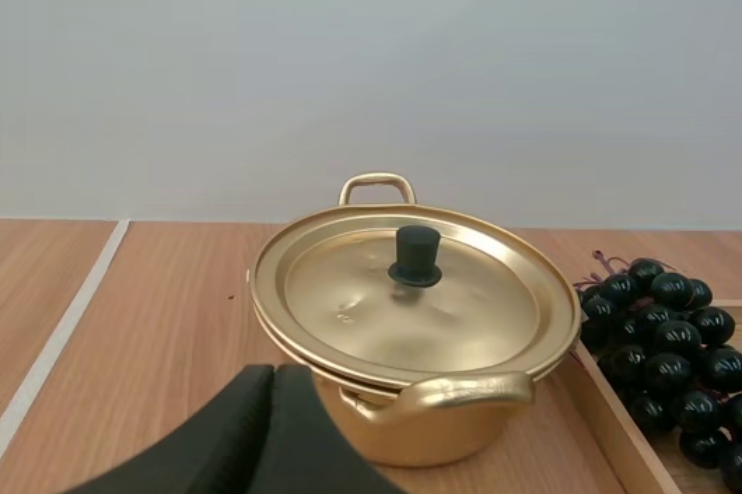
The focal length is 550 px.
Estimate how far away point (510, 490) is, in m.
0.263
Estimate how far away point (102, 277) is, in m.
0.405
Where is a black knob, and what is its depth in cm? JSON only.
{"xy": [415, 255], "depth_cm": 27.2}
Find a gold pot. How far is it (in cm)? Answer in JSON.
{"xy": [417, 354], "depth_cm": 23.9}
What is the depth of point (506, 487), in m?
0.264
